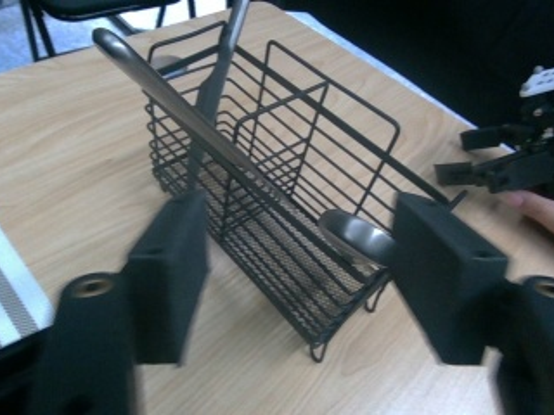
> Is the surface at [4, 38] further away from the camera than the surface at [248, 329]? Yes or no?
Yes.
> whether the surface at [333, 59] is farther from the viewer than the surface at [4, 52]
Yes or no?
No.
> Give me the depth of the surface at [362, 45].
Close to 4.8 ft.
